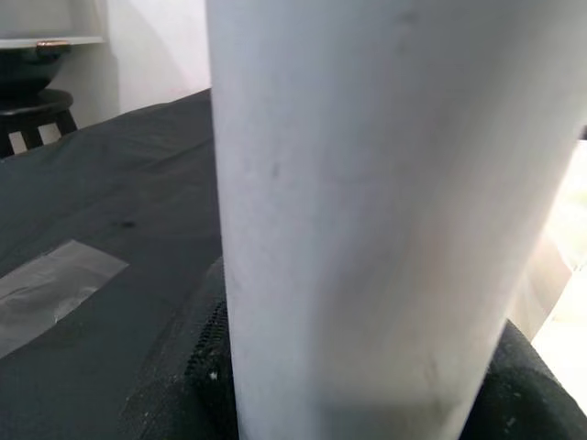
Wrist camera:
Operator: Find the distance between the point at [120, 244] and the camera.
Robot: About 31.1 cm
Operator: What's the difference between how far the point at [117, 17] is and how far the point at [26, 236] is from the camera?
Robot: About 55.4 cm
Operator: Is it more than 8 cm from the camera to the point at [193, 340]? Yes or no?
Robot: No
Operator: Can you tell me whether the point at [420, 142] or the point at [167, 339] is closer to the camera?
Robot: The point at [420, 142]
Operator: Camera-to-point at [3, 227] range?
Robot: About 31.6 cm
